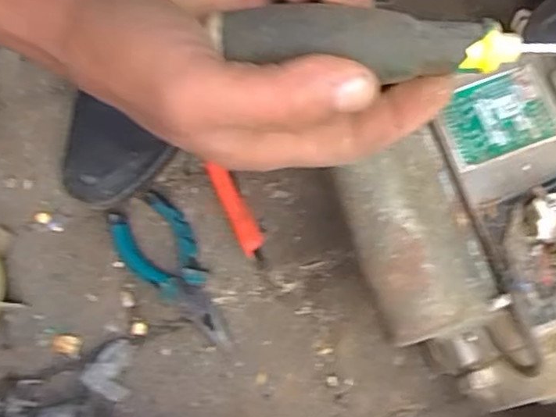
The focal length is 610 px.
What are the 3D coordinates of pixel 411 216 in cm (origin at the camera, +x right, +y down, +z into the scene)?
(7.0, 0.4, 31.1)

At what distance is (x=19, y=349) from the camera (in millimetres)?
554

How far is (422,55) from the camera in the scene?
0.224 meters

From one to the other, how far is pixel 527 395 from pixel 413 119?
0.175 meters

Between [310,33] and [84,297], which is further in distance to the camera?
[84,297]

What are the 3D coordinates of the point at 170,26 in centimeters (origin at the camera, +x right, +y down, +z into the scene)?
(-3.4, -5.9, 20.5)

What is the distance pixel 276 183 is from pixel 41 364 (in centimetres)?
23.7

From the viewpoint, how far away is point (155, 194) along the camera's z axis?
56.2cm

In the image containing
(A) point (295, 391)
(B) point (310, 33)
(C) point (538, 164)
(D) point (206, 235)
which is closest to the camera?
(B) point (310, 33)

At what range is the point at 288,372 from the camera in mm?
493

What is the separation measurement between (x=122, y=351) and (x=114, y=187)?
0.437 ft

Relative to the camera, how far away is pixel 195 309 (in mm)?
510

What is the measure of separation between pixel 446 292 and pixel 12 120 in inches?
18.45

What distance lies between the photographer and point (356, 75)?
0.671 feet

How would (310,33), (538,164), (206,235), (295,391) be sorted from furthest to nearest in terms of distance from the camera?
1. (206,235)
2. (295,391)
3. (538,164)
4. (310,33)

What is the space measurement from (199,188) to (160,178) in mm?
36

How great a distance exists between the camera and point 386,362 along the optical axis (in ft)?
1.559

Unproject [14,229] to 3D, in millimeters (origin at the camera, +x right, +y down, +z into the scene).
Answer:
(-221, 16, 586)

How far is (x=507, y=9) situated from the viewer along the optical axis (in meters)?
0.538

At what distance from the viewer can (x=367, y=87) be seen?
207mm

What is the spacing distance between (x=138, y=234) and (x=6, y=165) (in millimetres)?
141

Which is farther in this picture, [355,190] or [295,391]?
[295,391]
